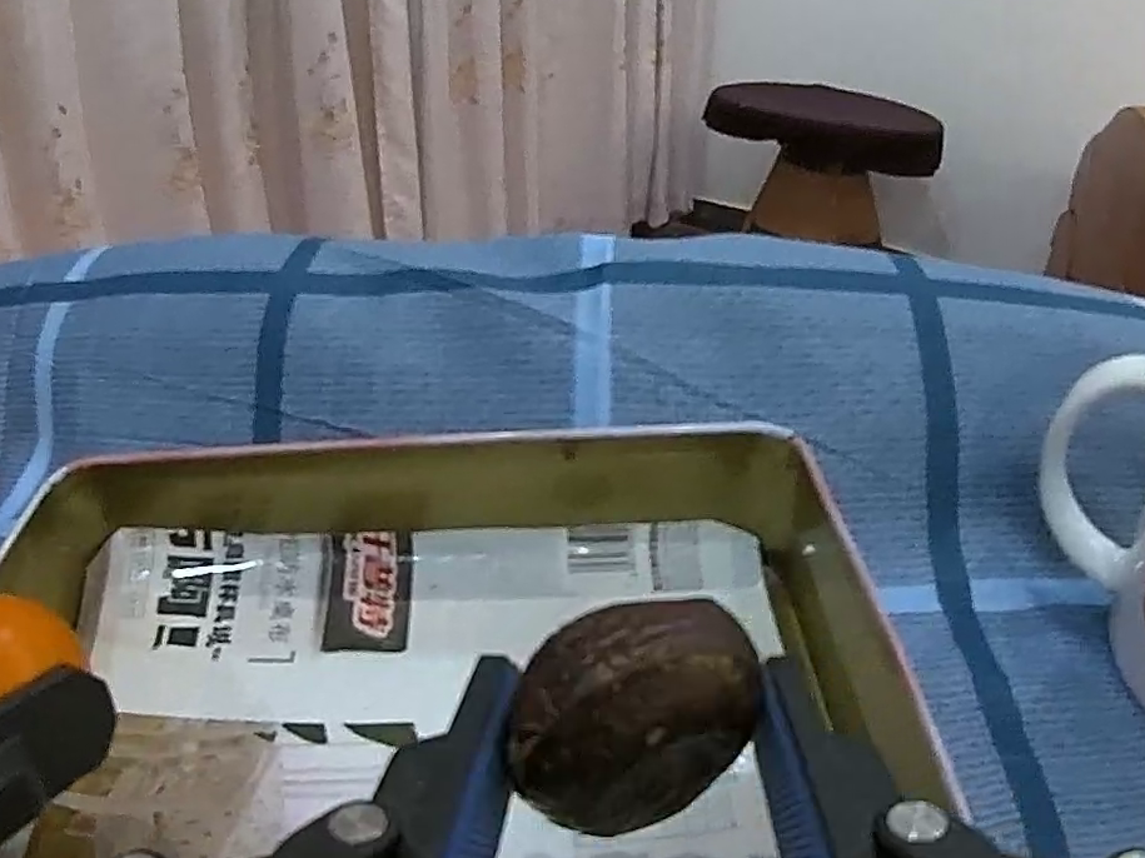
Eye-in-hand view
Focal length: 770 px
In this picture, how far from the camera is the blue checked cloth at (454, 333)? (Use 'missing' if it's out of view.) 0.227 m.
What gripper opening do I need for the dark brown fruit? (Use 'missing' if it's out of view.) 0.040 m.
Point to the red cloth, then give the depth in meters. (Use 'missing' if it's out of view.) missing
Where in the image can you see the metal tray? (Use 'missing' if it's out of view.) (855, 583)
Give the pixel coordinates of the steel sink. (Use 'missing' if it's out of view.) missing
